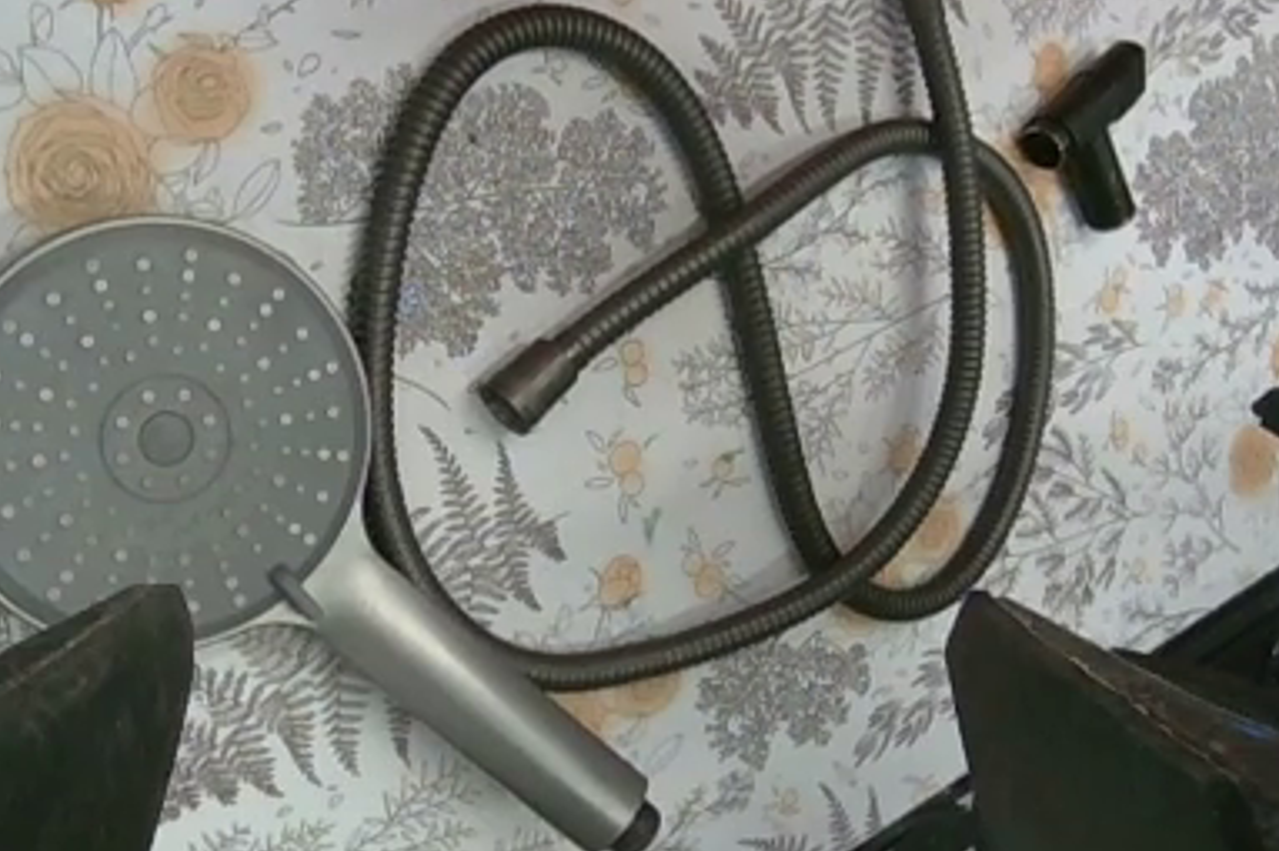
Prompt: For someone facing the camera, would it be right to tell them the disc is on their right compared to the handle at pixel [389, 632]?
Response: Yes

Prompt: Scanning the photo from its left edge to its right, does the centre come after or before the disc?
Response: After

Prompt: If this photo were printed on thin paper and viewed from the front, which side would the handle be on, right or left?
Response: Left

